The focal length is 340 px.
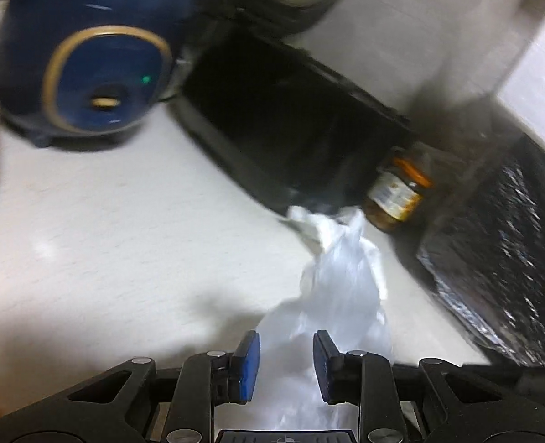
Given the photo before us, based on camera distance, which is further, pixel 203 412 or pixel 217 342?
pixel 217 342

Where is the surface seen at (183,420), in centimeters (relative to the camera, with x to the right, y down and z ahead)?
(-2.0, 4.2, 6.2)

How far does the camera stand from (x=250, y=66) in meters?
0.368

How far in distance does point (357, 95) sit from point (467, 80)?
380mm

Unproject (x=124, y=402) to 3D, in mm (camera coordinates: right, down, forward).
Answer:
(-35, 41, 66)

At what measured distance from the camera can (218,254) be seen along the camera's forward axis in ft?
0.996

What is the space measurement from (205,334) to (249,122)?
243 millimetres

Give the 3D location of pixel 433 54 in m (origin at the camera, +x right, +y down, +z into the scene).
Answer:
(0.289, -0.316, 0.522)

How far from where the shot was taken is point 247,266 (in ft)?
1.015

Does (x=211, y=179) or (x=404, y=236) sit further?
(x=404, y=236)

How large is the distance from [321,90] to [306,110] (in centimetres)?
2.7

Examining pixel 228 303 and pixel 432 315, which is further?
pixel 432 315

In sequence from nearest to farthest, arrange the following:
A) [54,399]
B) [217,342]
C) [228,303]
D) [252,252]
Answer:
1. [54,399]
2. [217,342]
3. [228,303]
4. [252,252]

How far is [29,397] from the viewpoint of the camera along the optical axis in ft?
0.421

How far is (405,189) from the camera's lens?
0.511 metres

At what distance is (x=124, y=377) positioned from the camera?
0.265 ft

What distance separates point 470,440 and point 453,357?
396mm

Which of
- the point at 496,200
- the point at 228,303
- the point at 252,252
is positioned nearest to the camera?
the point at 228,303

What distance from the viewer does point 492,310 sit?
0.389 meters

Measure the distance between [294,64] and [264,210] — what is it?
0.173m

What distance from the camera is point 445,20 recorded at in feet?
1.616

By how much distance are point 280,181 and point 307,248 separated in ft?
0.268

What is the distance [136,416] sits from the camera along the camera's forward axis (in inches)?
2.62
